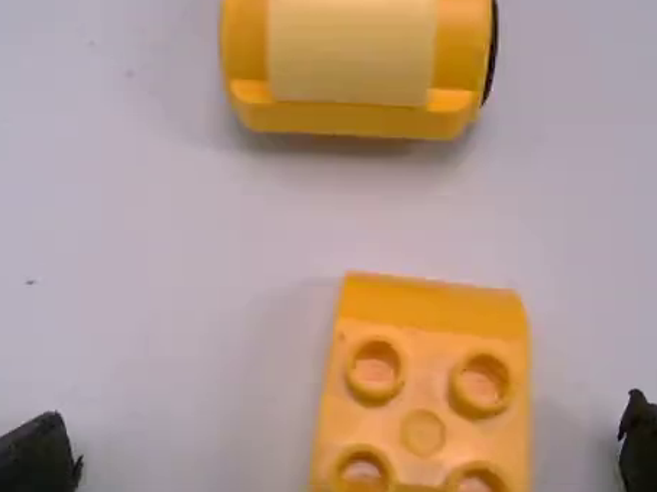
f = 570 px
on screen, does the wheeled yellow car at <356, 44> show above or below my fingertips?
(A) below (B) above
B
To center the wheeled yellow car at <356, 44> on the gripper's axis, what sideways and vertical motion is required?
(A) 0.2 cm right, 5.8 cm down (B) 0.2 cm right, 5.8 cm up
B
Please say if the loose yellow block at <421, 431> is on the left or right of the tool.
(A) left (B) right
B
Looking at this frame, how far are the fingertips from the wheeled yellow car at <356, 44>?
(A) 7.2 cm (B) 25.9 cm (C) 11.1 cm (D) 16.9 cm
A
